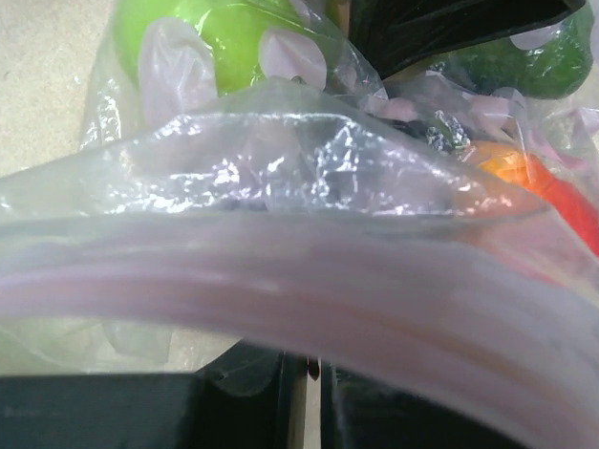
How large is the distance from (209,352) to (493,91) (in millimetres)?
174

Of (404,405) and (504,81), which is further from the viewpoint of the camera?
(504,81)

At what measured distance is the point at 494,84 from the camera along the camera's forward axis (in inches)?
7.09

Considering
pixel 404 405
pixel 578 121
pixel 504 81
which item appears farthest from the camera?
pixel 578 121

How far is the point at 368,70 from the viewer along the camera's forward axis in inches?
5.68

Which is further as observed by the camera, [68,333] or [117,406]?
[68,333]

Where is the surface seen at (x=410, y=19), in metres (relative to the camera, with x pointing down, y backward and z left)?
(-0.065, -0.128, -0.035)

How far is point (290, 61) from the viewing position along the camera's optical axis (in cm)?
13.1

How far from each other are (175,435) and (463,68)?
186 mm

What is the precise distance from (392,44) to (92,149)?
12.6 centimetres

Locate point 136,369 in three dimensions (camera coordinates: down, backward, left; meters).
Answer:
(0.063, -0.186, 0.071)

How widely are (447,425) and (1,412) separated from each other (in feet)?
0.114

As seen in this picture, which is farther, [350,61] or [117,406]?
[350,61]

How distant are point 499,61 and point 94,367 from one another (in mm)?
221

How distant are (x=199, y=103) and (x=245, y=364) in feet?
0.290

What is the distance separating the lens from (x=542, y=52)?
6.61 inches

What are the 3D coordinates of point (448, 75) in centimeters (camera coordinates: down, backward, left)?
(-6.6, -17.8, -6.7)

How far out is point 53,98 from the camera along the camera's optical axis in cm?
19.5

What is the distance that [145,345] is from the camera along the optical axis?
187mm

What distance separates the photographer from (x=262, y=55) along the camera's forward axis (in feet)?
0.437

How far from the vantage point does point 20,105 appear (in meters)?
0.194

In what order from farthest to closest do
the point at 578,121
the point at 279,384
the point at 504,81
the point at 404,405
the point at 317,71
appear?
the point at 578,121, the point at 504,81, the point at 317,71, the point at 279,384, the point at 404,405

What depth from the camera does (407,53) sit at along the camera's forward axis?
14.1cm
